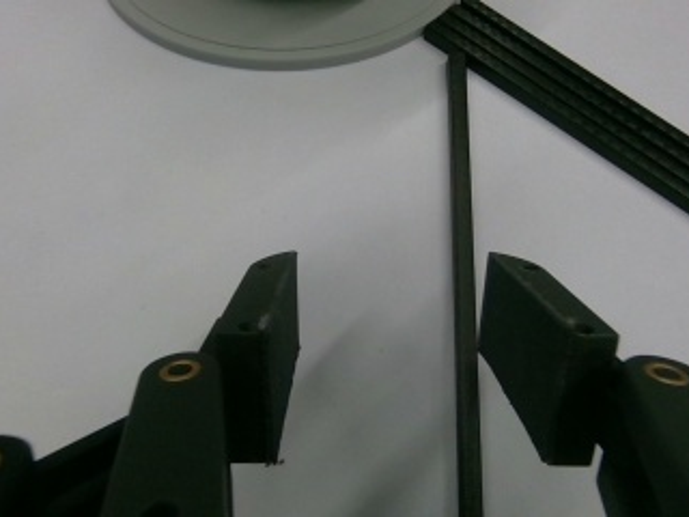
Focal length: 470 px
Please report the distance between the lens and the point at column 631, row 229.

It's roughly 0.136 m from the lens.

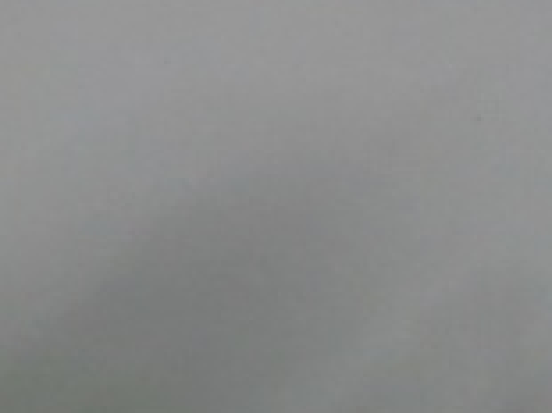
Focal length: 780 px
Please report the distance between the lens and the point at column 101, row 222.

It's roughly 0.138 m from the lens.

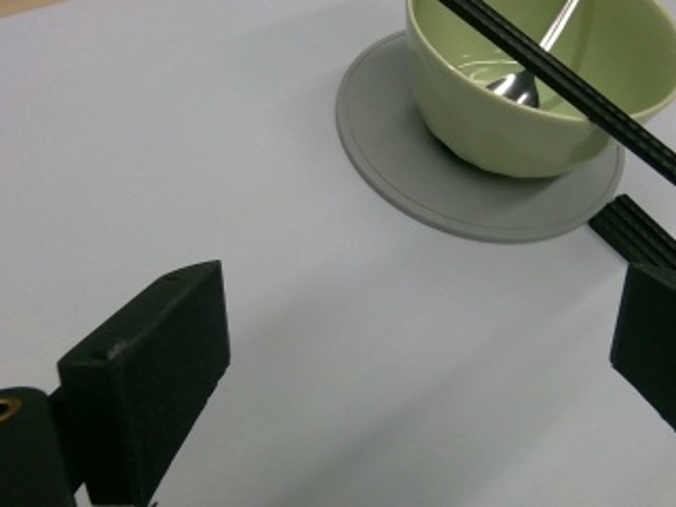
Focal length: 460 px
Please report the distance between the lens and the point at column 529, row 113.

It's roughly 0.159 m from the lens.

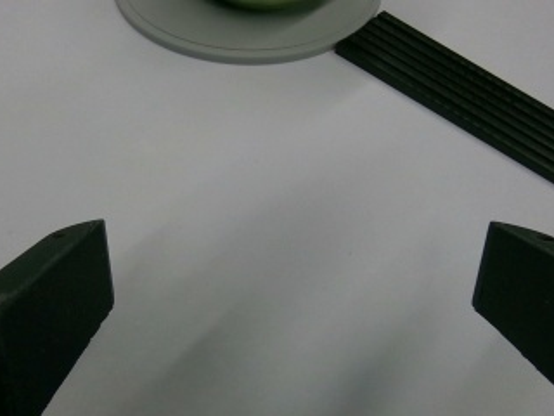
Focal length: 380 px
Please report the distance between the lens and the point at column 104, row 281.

It's roughly 0.079 m from the lens.

